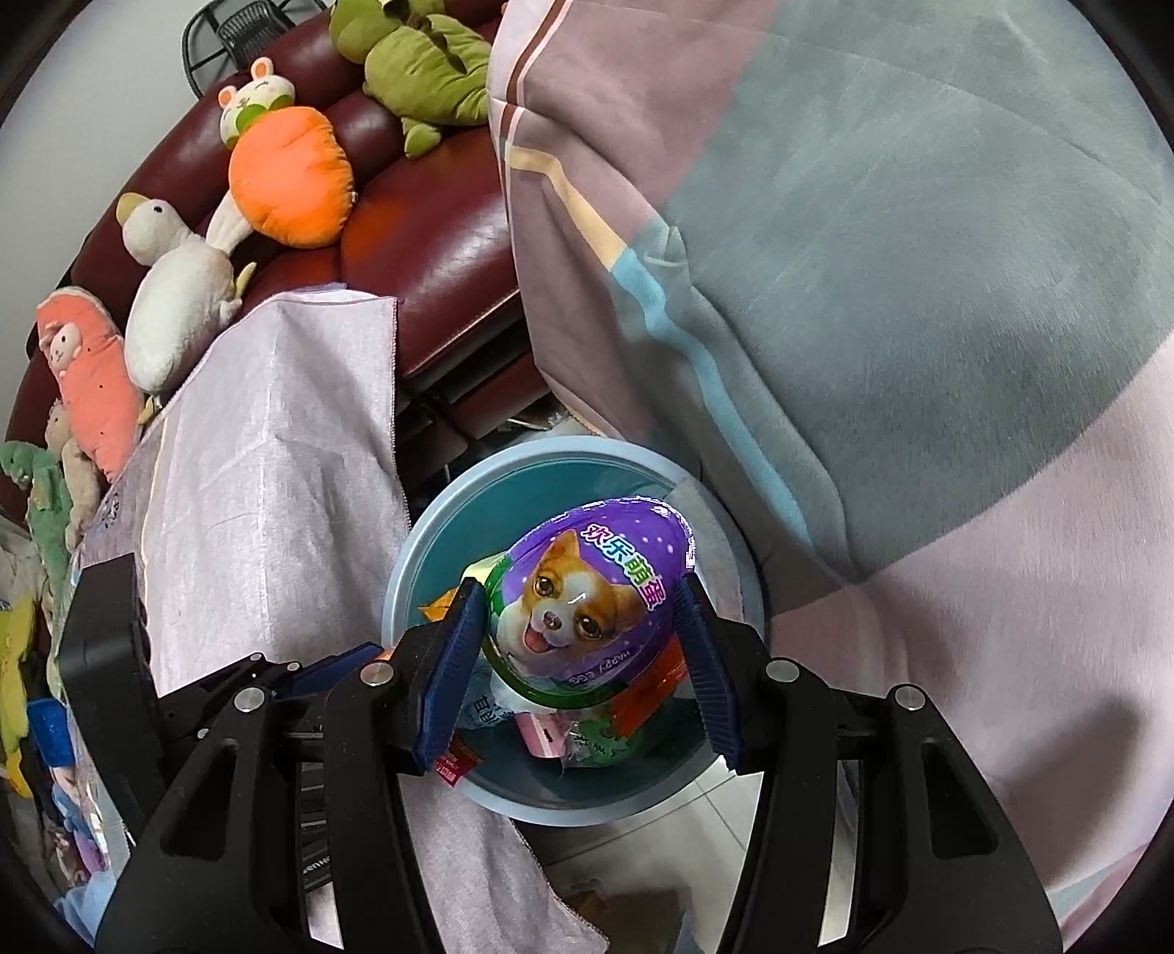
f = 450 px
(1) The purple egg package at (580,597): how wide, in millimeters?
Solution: Approx. 67 millimeters.
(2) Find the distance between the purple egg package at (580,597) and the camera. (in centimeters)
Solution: Approx. 10.5 centimeters.
